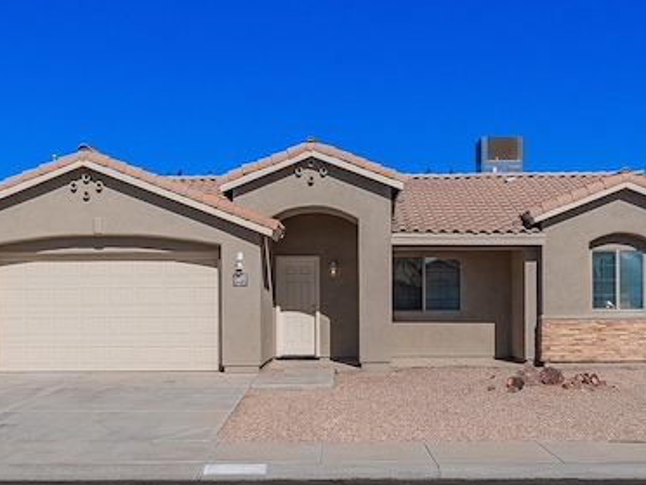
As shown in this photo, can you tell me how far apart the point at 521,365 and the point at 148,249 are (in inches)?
305

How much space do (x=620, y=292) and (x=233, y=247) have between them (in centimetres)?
817

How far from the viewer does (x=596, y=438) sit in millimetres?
11046

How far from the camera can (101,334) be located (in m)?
17.3

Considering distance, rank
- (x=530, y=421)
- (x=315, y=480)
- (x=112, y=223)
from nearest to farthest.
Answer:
(x=315, y=480) < (x=530, y=421) < (x=112, y=223)

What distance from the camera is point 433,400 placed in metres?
14.1

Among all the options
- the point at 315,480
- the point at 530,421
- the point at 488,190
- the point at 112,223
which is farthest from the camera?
the point at 488,190

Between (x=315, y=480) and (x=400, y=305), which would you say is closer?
(x=315, y=480)

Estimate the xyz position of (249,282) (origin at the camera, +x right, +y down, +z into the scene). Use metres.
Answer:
(-1.34, 0.72, 16.87)

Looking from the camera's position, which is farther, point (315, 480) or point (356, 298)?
point (356, 298)

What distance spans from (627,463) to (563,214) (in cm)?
977

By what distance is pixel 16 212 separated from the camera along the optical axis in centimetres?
1723

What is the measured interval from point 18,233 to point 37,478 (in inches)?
340

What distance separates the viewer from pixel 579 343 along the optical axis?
18.8 m

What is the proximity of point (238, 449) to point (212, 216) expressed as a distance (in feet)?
23.8

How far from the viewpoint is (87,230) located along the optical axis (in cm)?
1709

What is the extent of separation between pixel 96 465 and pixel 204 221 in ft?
25.7

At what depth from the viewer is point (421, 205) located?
2075cm

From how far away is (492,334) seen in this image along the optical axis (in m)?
19.9

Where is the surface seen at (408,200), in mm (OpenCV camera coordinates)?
(1979, -961, 21313)

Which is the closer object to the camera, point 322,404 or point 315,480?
point 315,480

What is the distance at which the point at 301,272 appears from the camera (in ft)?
64.6

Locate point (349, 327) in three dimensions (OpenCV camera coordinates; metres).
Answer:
(0.57, 1.80, 19.74)
